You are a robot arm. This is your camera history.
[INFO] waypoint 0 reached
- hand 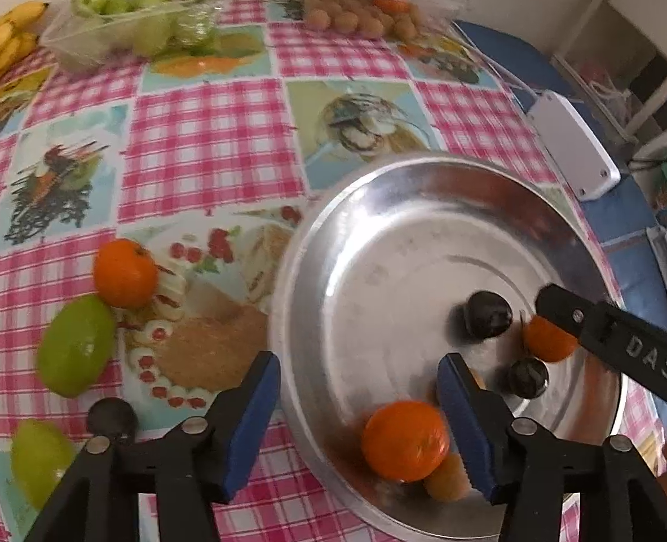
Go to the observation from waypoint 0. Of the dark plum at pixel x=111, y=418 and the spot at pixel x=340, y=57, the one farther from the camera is the spot at pixel x=340, y=57.
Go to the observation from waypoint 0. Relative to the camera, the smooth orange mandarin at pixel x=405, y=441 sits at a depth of five inches.
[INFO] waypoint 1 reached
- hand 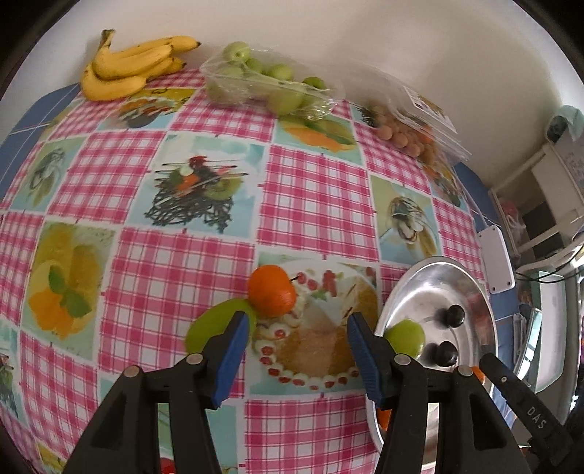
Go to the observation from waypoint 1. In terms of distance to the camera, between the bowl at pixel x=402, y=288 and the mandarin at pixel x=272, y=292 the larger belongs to the bowl.
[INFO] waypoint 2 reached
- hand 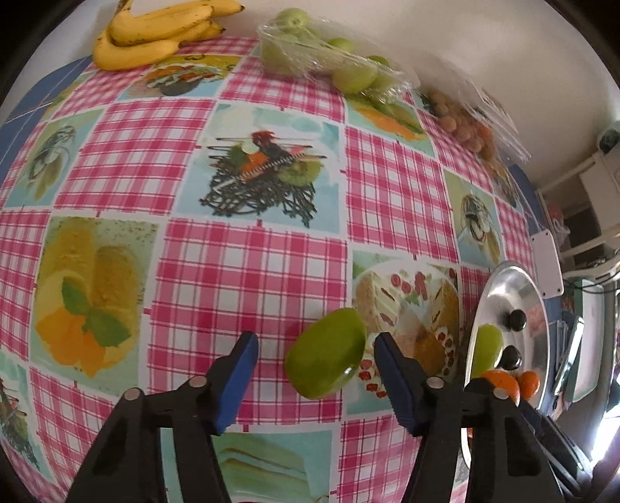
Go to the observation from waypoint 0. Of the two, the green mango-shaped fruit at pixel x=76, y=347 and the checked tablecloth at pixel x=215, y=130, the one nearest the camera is the green mango-shaped fruit.
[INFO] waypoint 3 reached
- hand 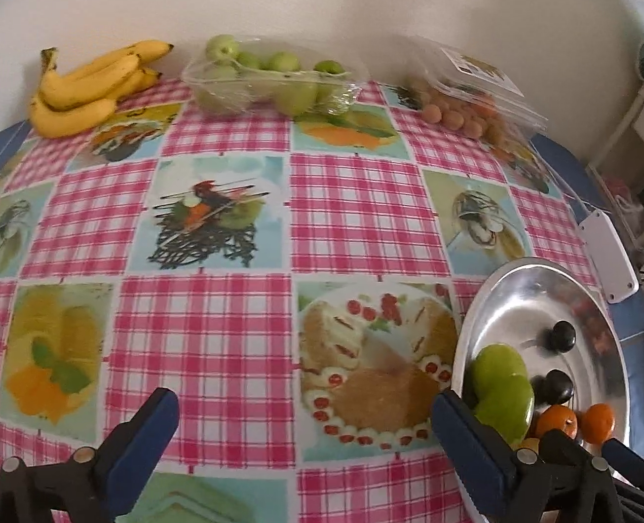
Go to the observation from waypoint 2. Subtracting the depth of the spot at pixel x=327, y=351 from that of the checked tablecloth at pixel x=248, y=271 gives one inch.
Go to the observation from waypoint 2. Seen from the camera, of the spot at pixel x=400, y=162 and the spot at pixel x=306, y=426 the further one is the spot at pixel x=400, y=162.
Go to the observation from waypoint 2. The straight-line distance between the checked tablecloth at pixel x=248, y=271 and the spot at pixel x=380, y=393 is five inches.
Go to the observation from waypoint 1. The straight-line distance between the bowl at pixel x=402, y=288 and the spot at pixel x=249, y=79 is ten inches.
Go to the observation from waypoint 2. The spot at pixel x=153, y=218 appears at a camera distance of five inches.
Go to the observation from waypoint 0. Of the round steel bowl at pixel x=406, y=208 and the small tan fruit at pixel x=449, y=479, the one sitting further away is the round steel bowl.
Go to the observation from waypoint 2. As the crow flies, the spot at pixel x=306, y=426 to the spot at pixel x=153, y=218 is six inches.
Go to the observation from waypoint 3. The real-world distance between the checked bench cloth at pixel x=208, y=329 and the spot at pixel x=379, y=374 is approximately four inches.
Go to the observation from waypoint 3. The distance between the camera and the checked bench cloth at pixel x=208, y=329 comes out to seven inches.
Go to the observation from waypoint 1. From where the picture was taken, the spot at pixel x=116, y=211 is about six inches away.
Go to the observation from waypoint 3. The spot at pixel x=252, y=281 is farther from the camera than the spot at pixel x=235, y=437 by two inches.
